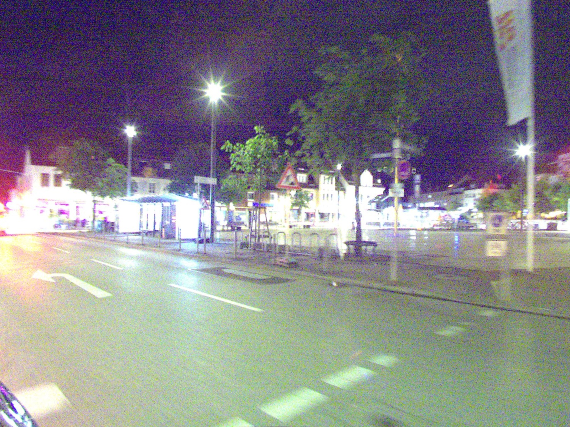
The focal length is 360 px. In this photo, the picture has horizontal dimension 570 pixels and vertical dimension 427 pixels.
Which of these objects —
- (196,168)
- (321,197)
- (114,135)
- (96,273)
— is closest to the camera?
(96,273)

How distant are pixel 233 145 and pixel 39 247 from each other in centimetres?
1025

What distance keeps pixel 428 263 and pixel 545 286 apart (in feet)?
11.0

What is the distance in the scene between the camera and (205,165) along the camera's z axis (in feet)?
121

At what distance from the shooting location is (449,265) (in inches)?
414

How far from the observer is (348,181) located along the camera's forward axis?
64.6m

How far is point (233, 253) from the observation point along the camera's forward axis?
1384 cm

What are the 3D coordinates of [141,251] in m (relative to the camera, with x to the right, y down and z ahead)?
(-6.17, 1.59, 15.21)

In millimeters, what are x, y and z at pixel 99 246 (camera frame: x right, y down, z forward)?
(-9173, 1575, 17470)

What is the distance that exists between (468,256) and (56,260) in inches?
562

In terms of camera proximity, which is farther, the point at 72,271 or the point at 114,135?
the point at 114,135

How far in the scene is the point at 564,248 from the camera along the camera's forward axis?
1546 centimetres

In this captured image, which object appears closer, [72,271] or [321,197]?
[72,271]

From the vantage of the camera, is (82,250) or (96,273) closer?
(96,273)

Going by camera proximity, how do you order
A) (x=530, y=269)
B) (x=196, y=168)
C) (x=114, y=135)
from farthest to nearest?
1. (x=114, y=135)
2. (x=196, y=168)
3. (x=530, y=269)

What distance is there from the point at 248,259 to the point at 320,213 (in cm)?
5740

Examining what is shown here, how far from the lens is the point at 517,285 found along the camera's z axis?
777 cm

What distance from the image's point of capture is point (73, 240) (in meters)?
22.0

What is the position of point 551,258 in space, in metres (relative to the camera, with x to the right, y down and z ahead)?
(8.91, 1.48, 12.06)

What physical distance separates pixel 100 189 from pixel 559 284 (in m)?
30.2

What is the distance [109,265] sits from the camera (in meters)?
10.4

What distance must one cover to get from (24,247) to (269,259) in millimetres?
12013

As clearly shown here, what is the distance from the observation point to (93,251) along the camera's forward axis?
1479 centimetres
